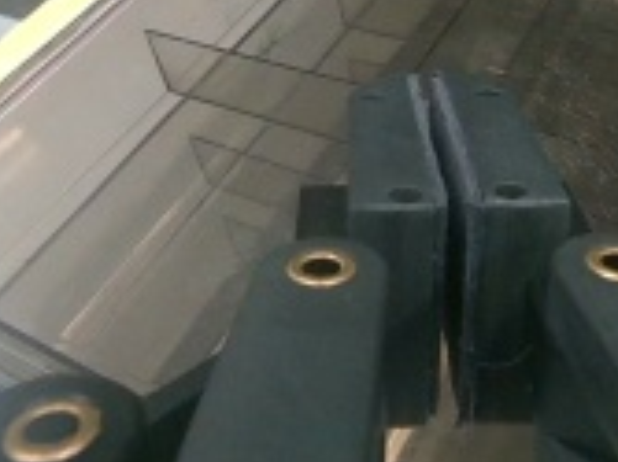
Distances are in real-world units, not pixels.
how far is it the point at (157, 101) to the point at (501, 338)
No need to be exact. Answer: Around 12 centimetres.
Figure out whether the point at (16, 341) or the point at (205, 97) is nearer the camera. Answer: The point at (16, 341).
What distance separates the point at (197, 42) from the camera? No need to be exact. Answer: Around 17 centimetres.
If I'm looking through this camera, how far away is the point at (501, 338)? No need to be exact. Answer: Around 8 centimetres.
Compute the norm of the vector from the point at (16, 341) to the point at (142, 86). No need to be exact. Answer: Around 8 centimetres.
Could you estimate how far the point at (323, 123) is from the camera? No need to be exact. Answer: Around 16 centimetres.
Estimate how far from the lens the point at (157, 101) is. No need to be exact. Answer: Around 18 centimetres.
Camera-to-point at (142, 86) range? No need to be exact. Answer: Around 18 centimetres.
